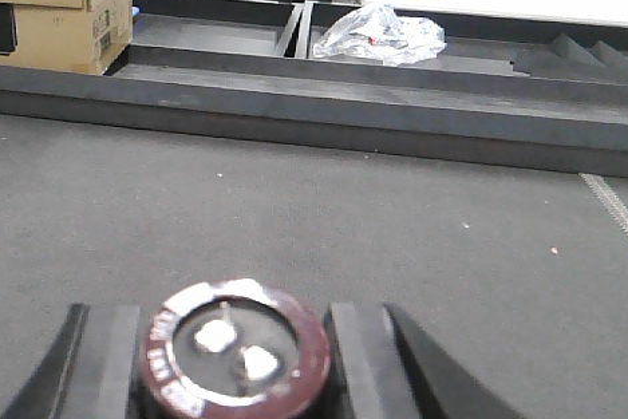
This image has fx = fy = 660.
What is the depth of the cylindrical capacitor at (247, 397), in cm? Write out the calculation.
True size: about 2.4 cm
Opposite edges: (146, 397), (320, 397)
Size in pixels = 320 - 146 = 174 px
Distance from the camera = focal length * true size / size in pixels = 660 * 2.4 / 174 = 9.1 cm
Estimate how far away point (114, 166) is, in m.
0.867
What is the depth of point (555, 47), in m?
1.791
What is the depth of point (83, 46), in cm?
97.4
